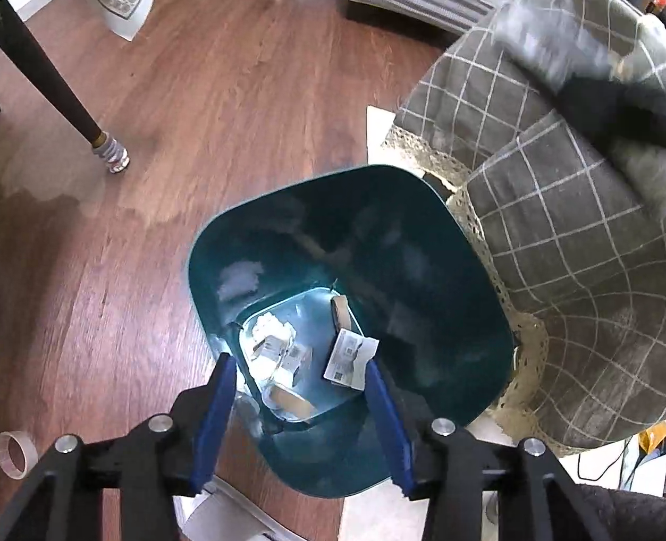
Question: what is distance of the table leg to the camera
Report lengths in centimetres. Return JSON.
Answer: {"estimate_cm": 28.5}

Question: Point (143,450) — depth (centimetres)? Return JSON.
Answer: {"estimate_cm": 5.7}

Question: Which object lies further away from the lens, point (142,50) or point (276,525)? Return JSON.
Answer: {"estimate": "point (142,50)"}

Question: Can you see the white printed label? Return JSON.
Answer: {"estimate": true}

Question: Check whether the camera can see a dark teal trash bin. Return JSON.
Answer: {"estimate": true}

